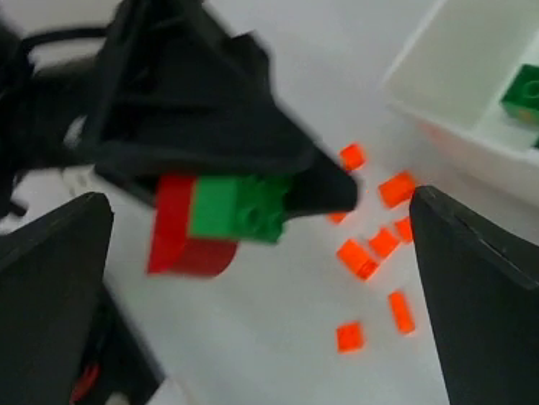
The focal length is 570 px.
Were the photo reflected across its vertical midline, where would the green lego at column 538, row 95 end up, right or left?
left
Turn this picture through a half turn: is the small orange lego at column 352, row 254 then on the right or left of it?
left
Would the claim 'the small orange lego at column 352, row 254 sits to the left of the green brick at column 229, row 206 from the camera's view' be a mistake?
yes
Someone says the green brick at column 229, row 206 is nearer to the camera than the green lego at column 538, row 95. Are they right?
yes
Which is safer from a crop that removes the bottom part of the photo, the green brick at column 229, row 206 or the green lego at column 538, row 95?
the green lego
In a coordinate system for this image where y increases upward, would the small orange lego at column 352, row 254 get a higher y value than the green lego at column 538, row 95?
no
